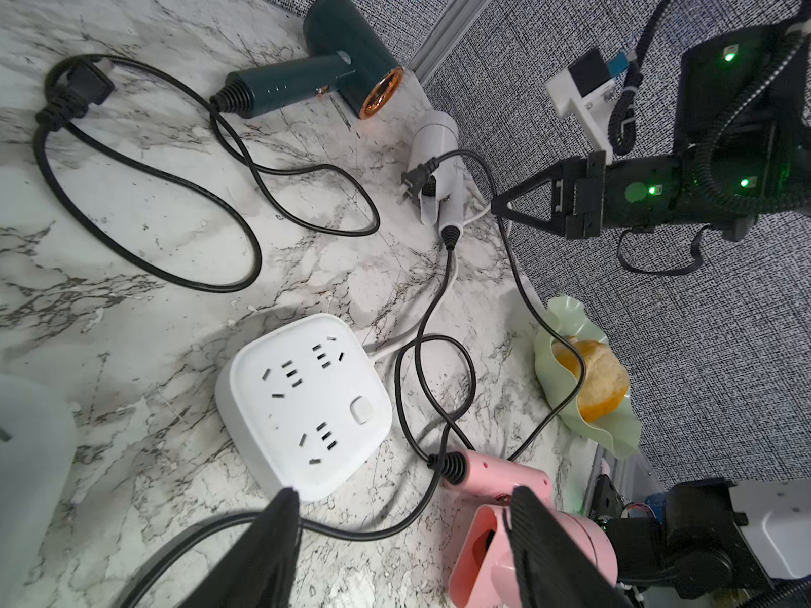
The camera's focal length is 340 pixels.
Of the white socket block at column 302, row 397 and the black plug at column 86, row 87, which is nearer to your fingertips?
The white socket block.
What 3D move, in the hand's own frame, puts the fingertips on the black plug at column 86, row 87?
18.8 cm to the left, 10.8 cm up, 17.7 cm forward.
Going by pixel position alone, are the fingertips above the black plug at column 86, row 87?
No.
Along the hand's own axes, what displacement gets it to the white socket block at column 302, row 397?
5.7 cm to the left, 4.8 cm down, 9.7 cm forward.
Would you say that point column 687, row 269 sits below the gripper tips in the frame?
No.
